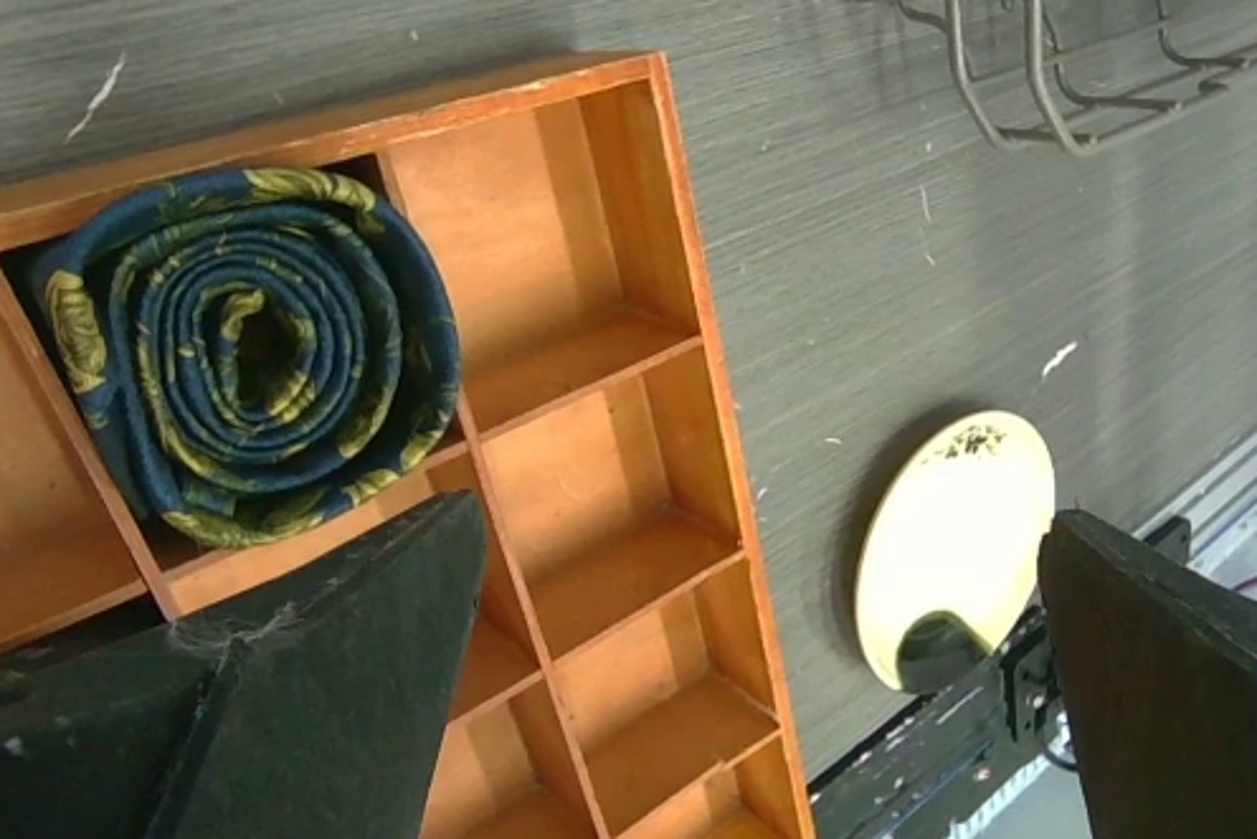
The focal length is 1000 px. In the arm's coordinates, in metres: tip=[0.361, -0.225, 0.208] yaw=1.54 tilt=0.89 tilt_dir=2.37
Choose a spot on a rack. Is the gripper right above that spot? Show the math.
Rack: at (617, 746)
Where the gripper would land: (402, 347)
Gap right in the image: about 0.087 m
Gap up in the image: about -0.180 m
Image right, in the arm's axes = (cos(yaw), sin(yaw)) = (cos(1.54), sin(1.54)) = (0.031, 1.000)
Image up, in the arm's axes = (-sin(yaw), cos(yaw)) = (-1.000, 0.031)
Move = gap right * image right + gap up * image up = 0.087 * (0.031, 1.000) + (-0.180) * (-1.000, 0.031) = (0.183, 0.081) m
Goal = tip + move = (0.361, -0.225) + (0.183, 0.081) = (0.544, -0.144) m
Distance to move = sqrt(0.183^2 + 0.081^2) = 0.200 m
Lined up (within 0.02 m)? 0.200 >= 0.02, so no
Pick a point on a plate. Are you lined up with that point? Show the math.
Plate: at (961, 523)
Where the gripper would land: (402, 347)
Gap right in the image: about 0.301 m
Gap up in the image: about -0.142 m
Image right, in the arm's axes = (cos(yaw), sin(yaw)) = (cos(1.54), sin(1.54)) = (0.031, 1.000)
Image up, in the arm's axes = (-sin(yaw), cos(yaw)) = (-1.000, 0.031)
Move = gap right * image right + gap up * image up = 0.301 * (0.031, 1.000) + (-0.142) * (-1.000, 0.031) = (0.151, 0.297) m
Goal = tip + move = (0.361, -0.225) + (0.151, 0.297) = (0.512, 0.072) m
Distance to move = sqrt(0.151^2 + 0.297^2) = 0.333 m
Lined up (within 0.02 m)? 0.333 >= 0.02, so no
